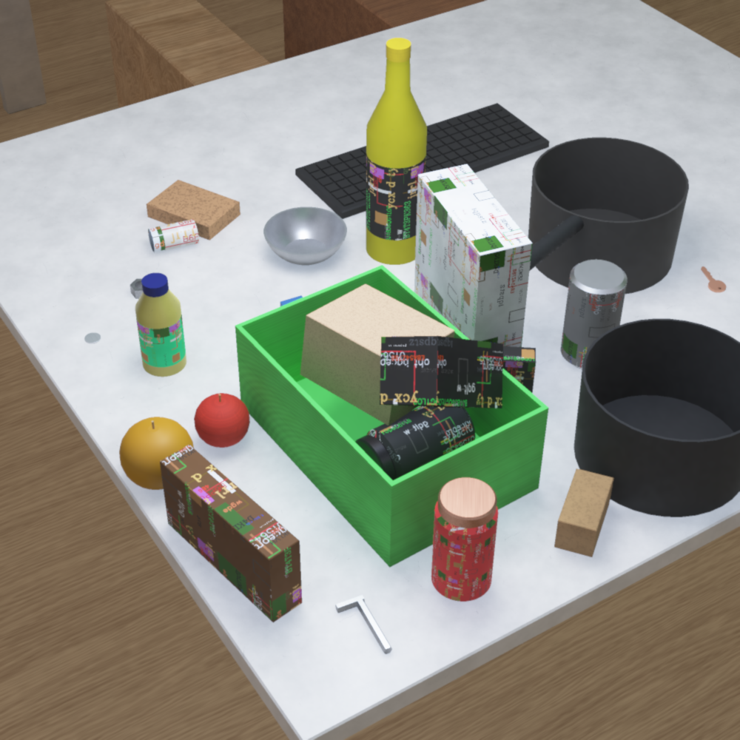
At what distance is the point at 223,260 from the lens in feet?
5.902

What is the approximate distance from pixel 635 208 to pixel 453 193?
0.412 m

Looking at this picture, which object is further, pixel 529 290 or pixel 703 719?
pixel 703 719

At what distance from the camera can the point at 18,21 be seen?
3420 mm

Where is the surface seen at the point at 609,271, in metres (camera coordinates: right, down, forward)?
(0.279, -0.115, 1.582)

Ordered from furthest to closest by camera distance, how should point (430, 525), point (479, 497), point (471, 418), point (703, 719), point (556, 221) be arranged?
point (703, 719), point (556, 221), point (471, 418), point (430, 525), point (479, 497)

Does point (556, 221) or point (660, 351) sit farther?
point (556, 221)

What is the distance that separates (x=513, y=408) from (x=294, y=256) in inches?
16.86

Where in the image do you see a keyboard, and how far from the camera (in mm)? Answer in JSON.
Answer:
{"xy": [445, 149], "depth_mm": 1978}

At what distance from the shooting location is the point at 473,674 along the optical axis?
2223 millimetres

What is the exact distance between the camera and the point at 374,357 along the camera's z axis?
1430 millimetres

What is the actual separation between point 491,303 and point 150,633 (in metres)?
1.053

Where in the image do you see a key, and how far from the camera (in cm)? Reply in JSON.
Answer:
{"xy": [713, 283], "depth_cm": 176.2}

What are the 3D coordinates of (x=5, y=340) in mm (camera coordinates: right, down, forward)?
(-768, -63, 2860)

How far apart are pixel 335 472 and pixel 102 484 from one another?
3.992 ft

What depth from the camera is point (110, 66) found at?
3.754 meters

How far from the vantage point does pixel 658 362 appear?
1.564 m

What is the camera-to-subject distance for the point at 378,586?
1.380 meters

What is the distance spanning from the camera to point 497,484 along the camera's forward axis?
1.432 meters
